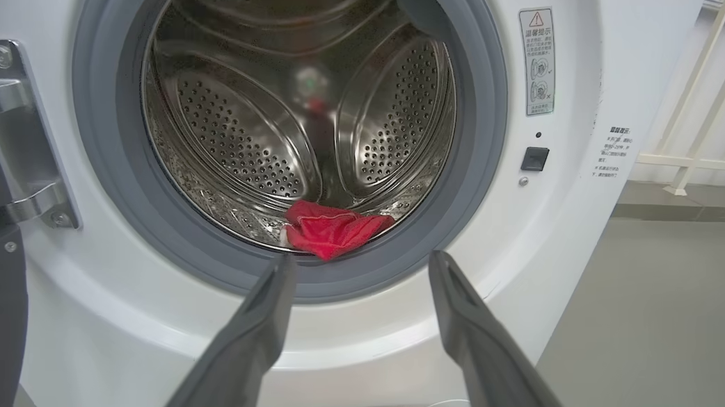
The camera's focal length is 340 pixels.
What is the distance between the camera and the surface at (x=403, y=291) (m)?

around 0.358 m

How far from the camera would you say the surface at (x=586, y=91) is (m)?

around 0.267 m

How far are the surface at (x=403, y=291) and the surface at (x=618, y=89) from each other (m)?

around 0.263 m

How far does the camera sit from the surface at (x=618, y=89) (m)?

around 0.261 m

